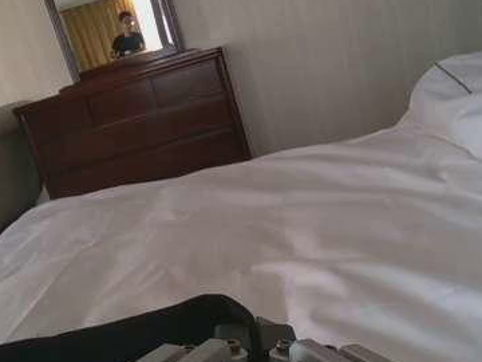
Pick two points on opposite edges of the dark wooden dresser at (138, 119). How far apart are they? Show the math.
True size ≈ 113.2 cm
Edges: (31, 146), (233, 97)
Size in pixels = √((233 - 31)² + (146 - 97)²) = 208 px
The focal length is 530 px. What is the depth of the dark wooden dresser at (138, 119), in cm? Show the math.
Distance from the camera = focal length × true size / size in pixels = 530 × 113.2 / 208 = 288.4 cm
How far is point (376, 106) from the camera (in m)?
3.186
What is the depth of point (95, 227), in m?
1.114
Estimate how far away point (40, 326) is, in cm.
71.9
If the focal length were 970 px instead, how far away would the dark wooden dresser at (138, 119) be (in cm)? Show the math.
Distance from the camera = focal length × true size / size in pixels = 970 × 113.2 / 208 = 527.9 cm
